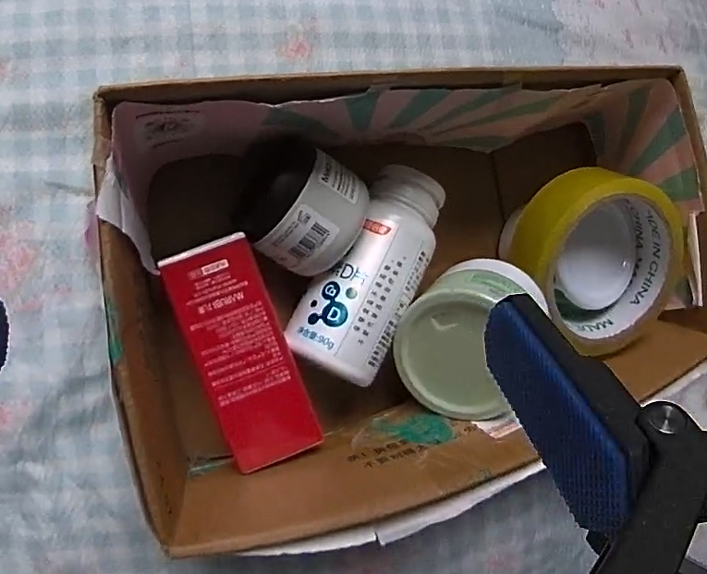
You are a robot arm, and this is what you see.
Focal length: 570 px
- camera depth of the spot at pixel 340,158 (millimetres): 298
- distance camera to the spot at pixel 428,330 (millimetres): 279
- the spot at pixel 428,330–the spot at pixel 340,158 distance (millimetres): 103
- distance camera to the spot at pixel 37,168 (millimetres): 250
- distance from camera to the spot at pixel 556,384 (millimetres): 95
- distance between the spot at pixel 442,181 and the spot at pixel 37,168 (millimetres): 227
